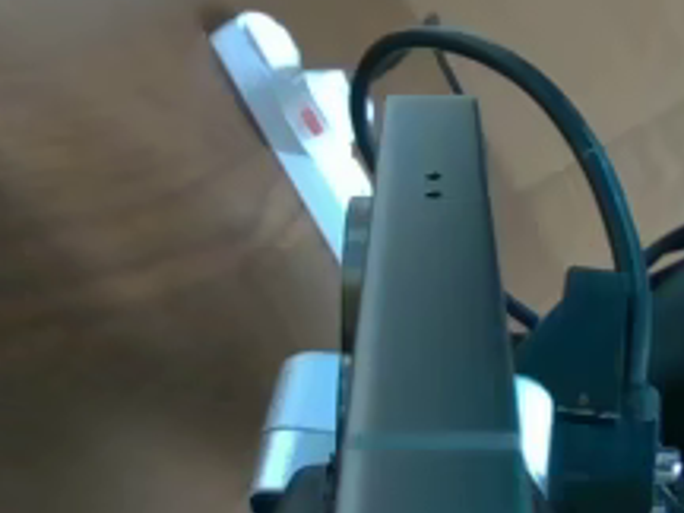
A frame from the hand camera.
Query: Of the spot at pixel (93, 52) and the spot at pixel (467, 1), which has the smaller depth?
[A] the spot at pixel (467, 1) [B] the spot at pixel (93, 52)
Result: [B]
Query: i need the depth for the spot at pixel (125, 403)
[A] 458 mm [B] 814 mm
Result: [A]
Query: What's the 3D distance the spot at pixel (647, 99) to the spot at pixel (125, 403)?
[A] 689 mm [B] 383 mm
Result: [A]
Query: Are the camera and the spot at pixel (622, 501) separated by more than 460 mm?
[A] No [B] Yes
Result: [A]
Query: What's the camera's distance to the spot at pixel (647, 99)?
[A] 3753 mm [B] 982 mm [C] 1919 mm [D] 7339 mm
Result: [B]
